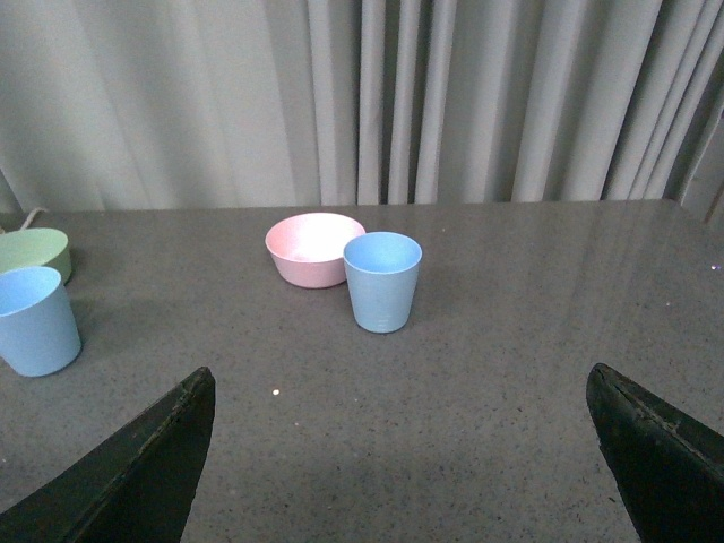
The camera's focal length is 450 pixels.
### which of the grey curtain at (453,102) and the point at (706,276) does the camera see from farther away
the grey curtain at (453,102)

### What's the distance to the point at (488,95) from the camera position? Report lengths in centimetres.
about 62.7 cm

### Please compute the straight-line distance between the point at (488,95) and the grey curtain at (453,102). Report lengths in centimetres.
about 5.0 cm

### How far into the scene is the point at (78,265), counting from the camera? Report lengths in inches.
about 22.5 in

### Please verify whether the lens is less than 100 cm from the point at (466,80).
yep

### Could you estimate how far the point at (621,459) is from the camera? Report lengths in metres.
about 0.088 m

